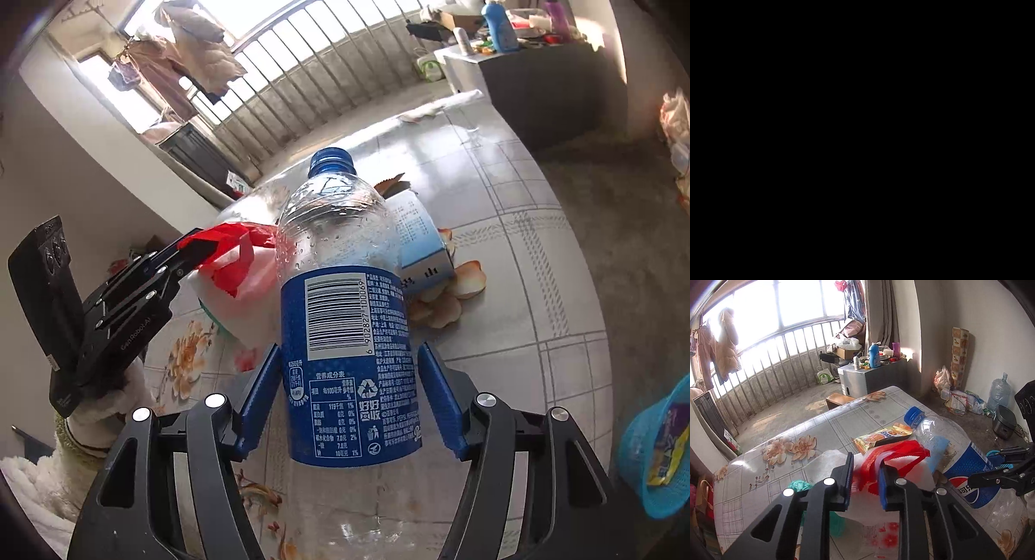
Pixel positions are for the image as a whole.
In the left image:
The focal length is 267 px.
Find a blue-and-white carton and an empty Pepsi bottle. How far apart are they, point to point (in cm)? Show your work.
Blue-and-white carton: at (421, 242), depth ≈ 15.1 cm
Empty Pepsi bottle: at (345, 267), depth ≈ 10.2 cm
Offset across the image ≈ 4.7 cm
Depth offset = 15.1 - 10.2 = 4.9 cm
Straight-line distance = sqrt(offset across the image^2 + depth offset^2) = sqrt(4.7^2 + 4.9^2) = 6.8 cm
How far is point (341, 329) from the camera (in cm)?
9.3
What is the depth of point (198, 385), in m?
0.26
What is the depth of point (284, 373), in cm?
10.1
